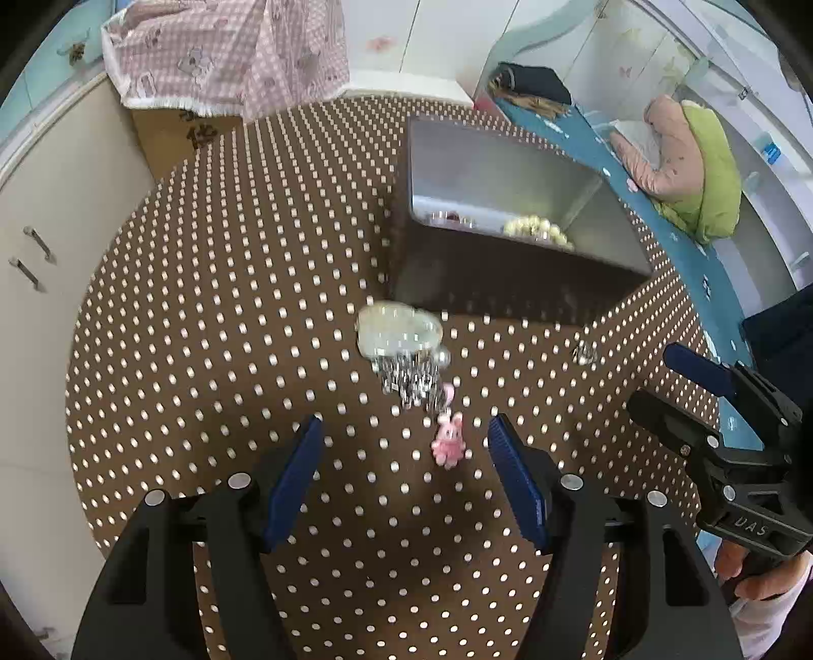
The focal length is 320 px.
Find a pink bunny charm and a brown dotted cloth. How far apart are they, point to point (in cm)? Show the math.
Pink bunny charm: at (447, 445), depth ≈ 14.3 cm
Brown dotted cloth: at (224, 299), depth ≈ 15.6 cm
Gap in the image plane ≈ 14.3 cm
Depth gap = 15.6 − 14.3 = 1.3 cm
Total distance = √(gap in the image plane² + depth gap²) = √(14.3² + 1.3²) = 14.4 cm
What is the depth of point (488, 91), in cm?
105.6
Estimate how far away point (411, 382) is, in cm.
15.2
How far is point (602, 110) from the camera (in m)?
1.125
